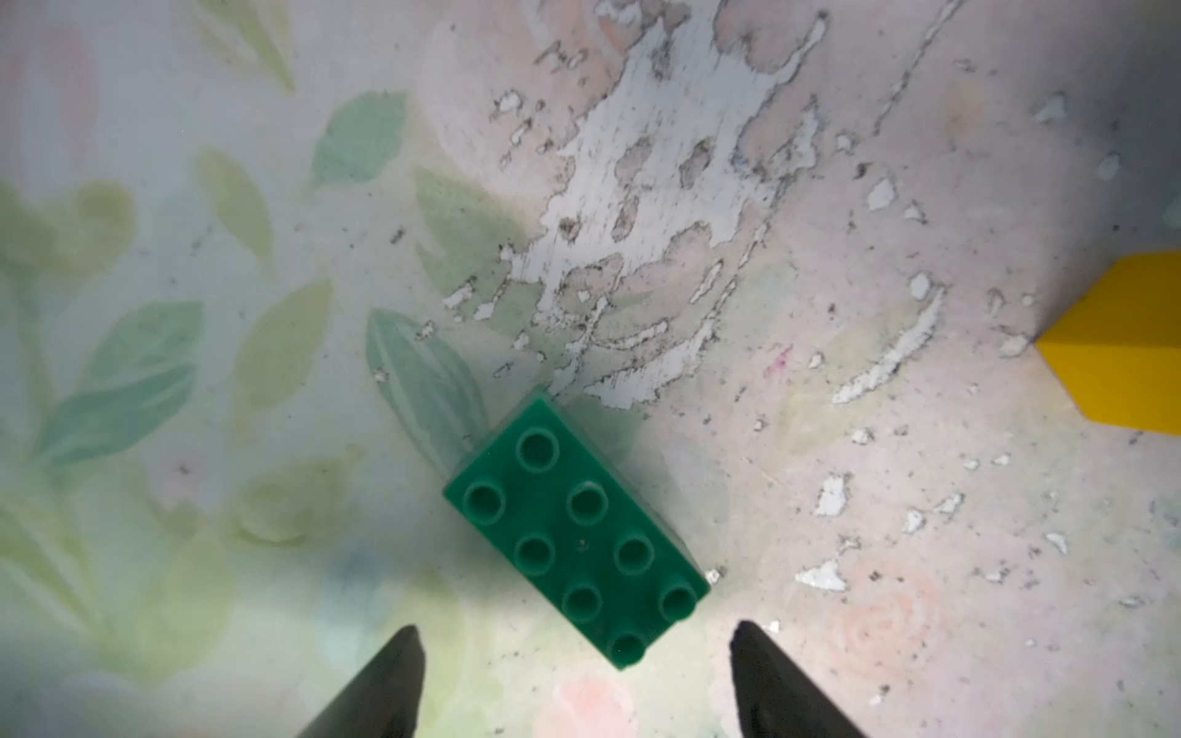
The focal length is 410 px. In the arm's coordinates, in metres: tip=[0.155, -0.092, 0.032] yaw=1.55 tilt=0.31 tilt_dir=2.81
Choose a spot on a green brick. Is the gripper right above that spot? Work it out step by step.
Green brick: at (575, 543)
Going straight down, the gripper lands at: (577, 628)
Error right in the image ≈ 0.001 m
Error up in the image ≈ 0.019 m
Image right, in the arm's axes = (cos(yaw), sin(yaw)) = (cos(1.55), sin(1.55)) = (0.021, 1.000)
Image up, in the arm's axes = (-sin(yaw), cos(yaw)) = (-1.000, 0.021)
Move = error right × image right + error up × image up = 0.001 × (0.021, 1.000) + 0.019 × (-1.000, 0.021) = (-0.019, 0.001) m
New position = tip + move = (0.155, -0.092) + (-0.019, 0.001) = (0.136, -0.091) m
Length of the move = √((-0.019)² + 0.001²) = 0.019 m
Lined up (within 0.02 m)? 0.019 < 0.02, so yes
